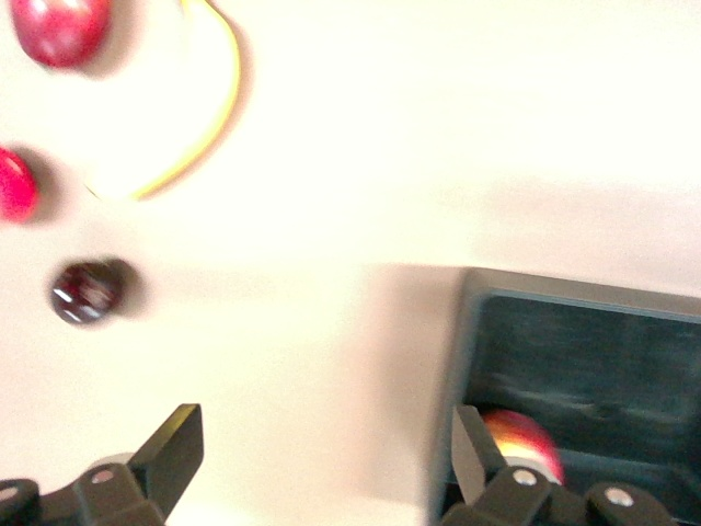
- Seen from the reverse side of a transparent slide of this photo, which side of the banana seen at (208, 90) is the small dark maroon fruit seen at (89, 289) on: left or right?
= right
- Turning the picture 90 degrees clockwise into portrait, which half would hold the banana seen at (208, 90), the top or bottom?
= top
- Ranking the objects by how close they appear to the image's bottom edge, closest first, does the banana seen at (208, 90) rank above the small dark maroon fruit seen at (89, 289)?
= no
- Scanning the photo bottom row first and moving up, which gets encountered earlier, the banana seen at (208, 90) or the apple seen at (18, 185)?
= the apple
